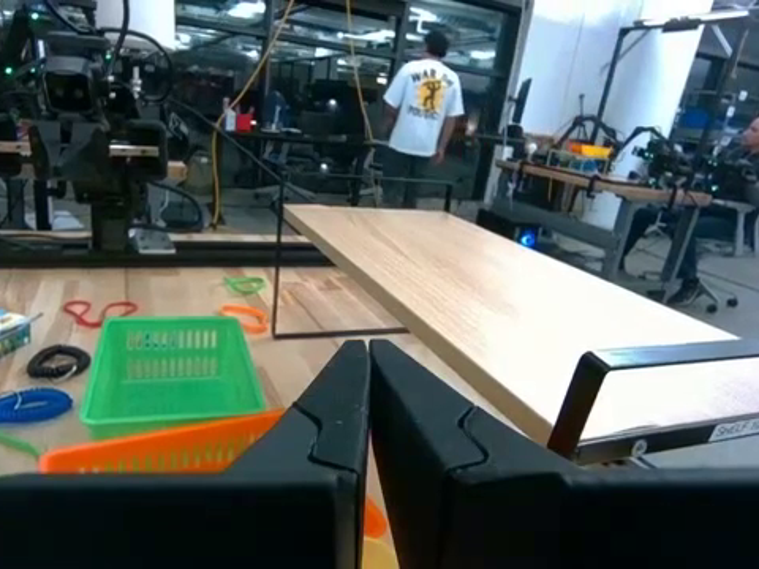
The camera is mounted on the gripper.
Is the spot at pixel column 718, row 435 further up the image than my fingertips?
no

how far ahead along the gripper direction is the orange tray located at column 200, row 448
around 15.7 cm

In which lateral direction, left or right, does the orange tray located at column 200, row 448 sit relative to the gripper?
left

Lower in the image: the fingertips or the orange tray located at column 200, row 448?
the orange tray located at column 200, row 448

